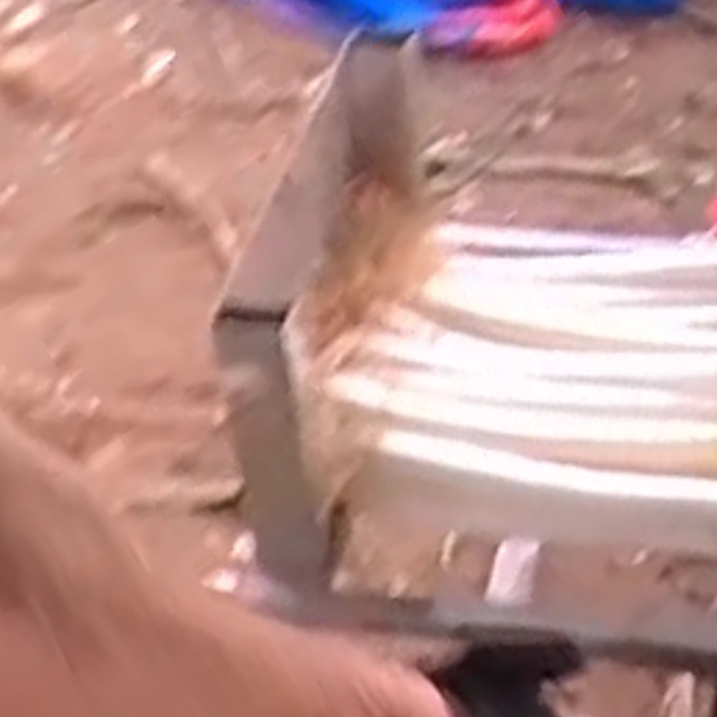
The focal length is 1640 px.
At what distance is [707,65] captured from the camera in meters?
1.33

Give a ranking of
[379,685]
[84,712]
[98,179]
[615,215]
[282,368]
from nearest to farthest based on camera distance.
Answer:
[84,712] < [379,685] < [282,368] < [615,215] < [98,179]

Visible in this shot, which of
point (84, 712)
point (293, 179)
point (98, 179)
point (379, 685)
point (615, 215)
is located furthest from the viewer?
point (98, 179)

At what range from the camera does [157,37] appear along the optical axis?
4.891 feet

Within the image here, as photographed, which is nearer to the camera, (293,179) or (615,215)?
(293,179)

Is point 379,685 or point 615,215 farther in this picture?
point 615,215

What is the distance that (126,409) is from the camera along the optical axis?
1.20 meters

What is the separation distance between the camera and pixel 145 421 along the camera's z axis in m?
1.18

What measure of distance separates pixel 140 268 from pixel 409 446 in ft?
1.62

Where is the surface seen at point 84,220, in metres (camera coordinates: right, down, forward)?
(-0.216, -0.110, 1.336)

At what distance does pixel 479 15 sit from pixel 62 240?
39.8 centimetres

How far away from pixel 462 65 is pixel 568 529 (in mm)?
638

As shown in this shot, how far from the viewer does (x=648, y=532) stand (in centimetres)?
80.3

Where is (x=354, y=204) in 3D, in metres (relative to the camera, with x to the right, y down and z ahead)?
(-0.002, -0.090, 0.958)

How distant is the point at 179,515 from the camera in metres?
1.12

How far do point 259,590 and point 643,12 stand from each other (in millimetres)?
791

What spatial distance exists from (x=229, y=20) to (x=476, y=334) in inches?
27.12

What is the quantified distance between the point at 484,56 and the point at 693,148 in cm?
23.6

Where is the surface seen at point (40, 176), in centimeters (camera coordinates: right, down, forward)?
(-25.8, -14.9, 137.4)

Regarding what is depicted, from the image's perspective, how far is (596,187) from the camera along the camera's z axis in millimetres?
1246

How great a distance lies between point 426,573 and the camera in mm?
1047

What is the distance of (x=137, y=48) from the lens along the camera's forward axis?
57.80 inches
